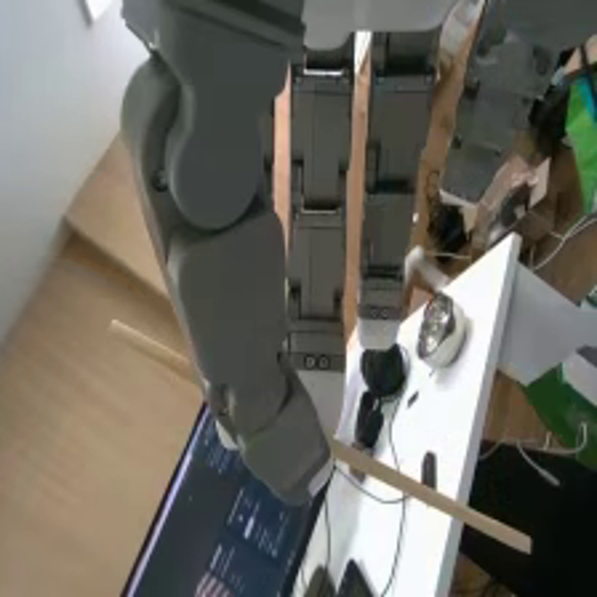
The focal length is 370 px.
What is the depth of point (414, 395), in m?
0.785
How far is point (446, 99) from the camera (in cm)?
287.3
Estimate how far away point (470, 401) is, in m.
0.581
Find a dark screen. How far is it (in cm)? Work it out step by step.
Location: (230, 513)
Edge pixels: (164, 500), (298, 558)
Size in the image = sqrt((298 - 164)^2 + (558 - 500)^2) = 146 px
True size ≈ 31.5 cm
Distance = focal length * true size / size in the image = 370 * 31.5 / 146 = 79.8 cm
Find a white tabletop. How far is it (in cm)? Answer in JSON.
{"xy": [467, 313], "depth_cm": 70.3}
